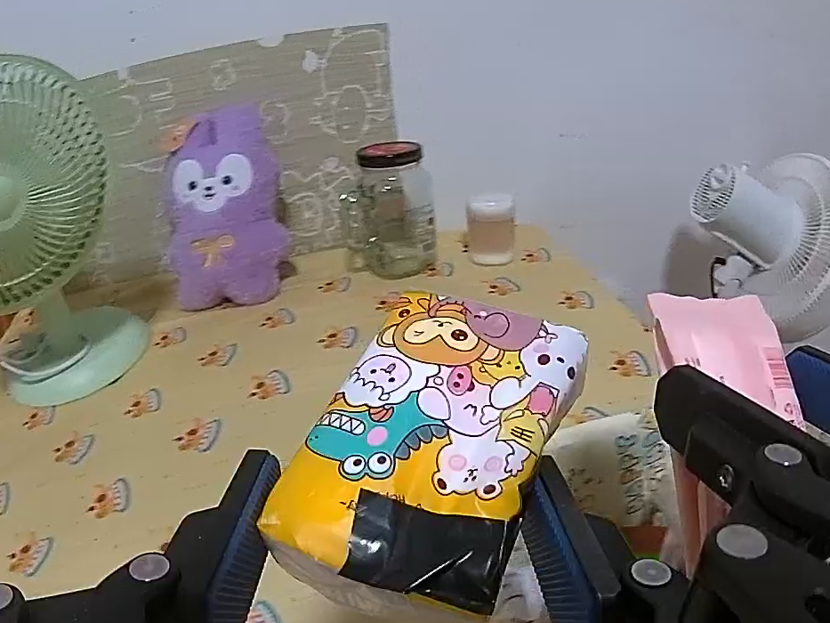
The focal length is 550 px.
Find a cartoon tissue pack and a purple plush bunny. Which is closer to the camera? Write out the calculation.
Cartoon tissue pack: at (434, 439), depth ~ 10.7 cm
Purple plush bunny: at (225, 216), depth ~ 54.6 cm
Depths: 10.7 < 54.6
Closer to the camera: cartoon tissue pack
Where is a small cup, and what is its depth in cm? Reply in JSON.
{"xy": [492, 230], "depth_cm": 59.5}
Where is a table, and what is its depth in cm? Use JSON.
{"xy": [78, 501], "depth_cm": 33.8}
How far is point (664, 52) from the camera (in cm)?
65.2
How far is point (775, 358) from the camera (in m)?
0.119
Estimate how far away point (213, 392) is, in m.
0.447
